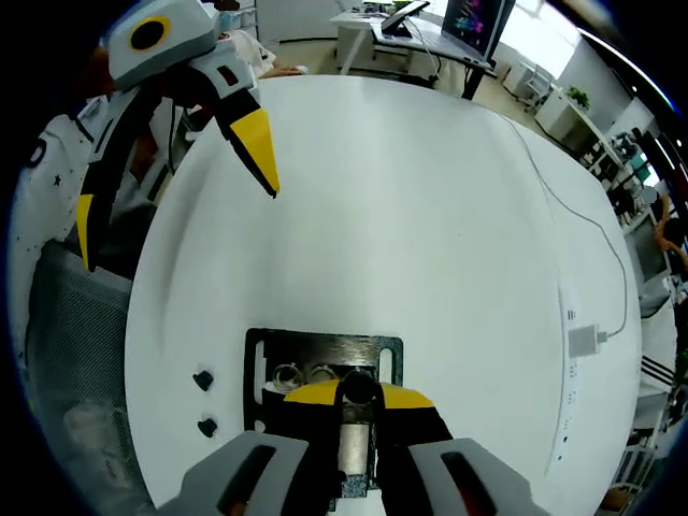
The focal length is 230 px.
Let me know the depth of the vise located at (258, 355). Round it. Say it as you would aloud.
=> Seven inches.
what depth is pixel (507, 368) at
Round it. Say it as you would aloud.
=> Eight inches.
Farther one, the dark rubber stopper located at (359, 385) or pixel (196, 192)?
=> Pixel (196, 192).
Determine whether pixel (295, 212) is positioned farther from the camera than pixel (335, 327). (Y/N)
=> Y.
